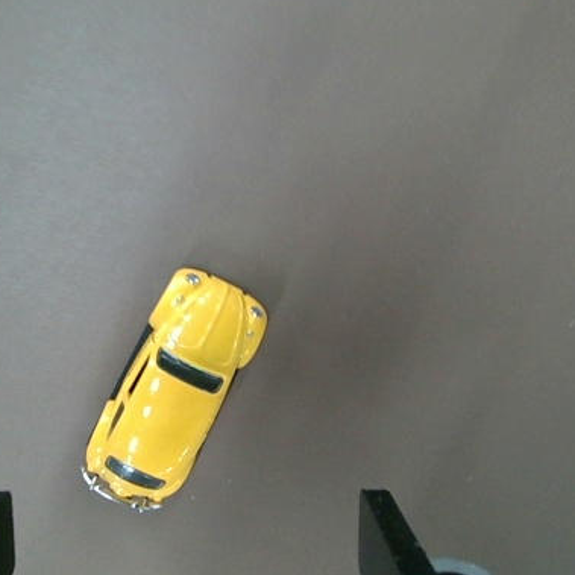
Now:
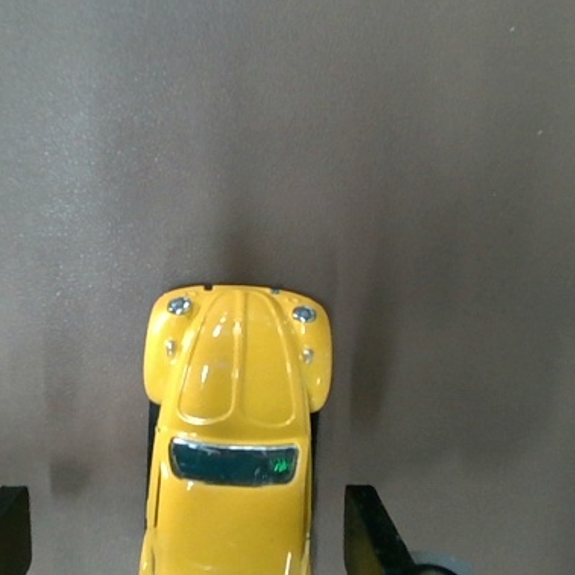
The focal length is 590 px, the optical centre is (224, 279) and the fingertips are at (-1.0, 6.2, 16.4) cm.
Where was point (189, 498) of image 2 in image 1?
[158, 380]
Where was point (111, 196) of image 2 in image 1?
[175, 201]
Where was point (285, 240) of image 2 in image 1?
[262, 267]
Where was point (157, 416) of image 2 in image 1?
[150, 333]
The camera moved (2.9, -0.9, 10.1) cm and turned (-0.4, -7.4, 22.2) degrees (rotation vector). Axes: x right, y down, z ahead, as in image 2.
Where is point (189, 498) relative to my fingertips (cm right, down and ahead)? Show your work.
Same point in image 1: (158, 380)
Lens distortion: small
With the camera's turn undone = (158, 380) rotated by (0.4, 7.4, -22.2) degrees = (275, 379)
Parallax in y = 379 - 498 = -119 px
Pixels from centre = 379 - 279 = 100 px
Depth = (focal length × move down - pixels from centre × move ahead) / parallax = (590 × (-0.9) - 100 × 10.1) / (-119) = (-531 - 1010) / (-119) = -1541 / (-119) = 12.9 cm
Right of the camera = (x - centre x) × depth / focal length = (189 - 224) × 12.9 / 590 = -0.8 cm
Down from the camera = (y - centre y) × depth / focal length = (498 - 279) × 12.9 / 590 = 4.8 cm
From the fingertips = (right, down, depth) - fingertips = (-0.8, 4.8, 12.9) - (-1.0, 6.2, 16.4) = (0.2, -1.4, -3.5) cm
Between the fingers? maybe
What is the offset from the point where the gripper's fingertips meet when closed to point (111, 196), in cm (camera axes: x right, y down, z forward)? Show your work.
Same point in image 1: (175, 201)
Lens distortion: small
With the camera's turn undone = (175, 201) rotated by (0.4, 7.4, -22.2) degrees = (223, 207)
Parallax in x = 223 - 111 = 112 px
Pixels from centre = 223 - 224 = -1 px
Depth = (focal length × move right - pixels from centre × move ahead) / parallax = (590 × 2.9 - (-1) × 10.1) / 112 = (1711 - (-10.1)) / 112 = 1721.1 / 112 = 15.4 cm
Right of the camera = (x - centre x) × depth / focal length = (111 - 224) × 15.4 / 590 = -2.9 cm
Down from the camera = (y - centre y) × depth / focal length = (196 - 279) × 15.4 / 590 = -2.2 cm
From the fingertips = (right, down, depth) - fingertips = (-2.9, -2.2, 15.4) - (-1.0, 6.2, 16.4) = (-1.9, -8.4, -1.0) cm
Between the fingers? no
